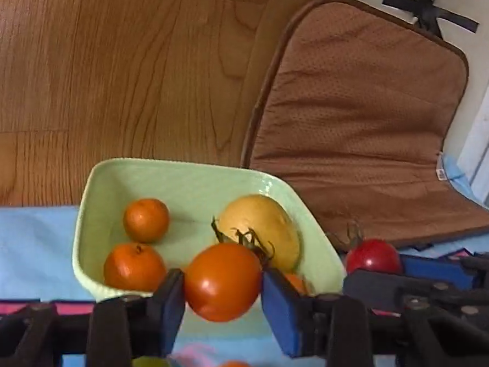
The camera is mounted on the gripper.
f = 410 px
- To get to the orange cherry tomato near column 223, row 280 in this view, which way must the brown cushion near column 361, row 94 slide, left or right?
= left
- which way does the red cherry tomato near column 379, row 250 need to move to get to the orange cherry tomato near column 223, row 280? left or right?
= left
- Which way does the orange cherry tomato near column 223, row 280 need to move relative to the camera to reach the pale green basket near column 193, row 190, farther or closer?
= farther
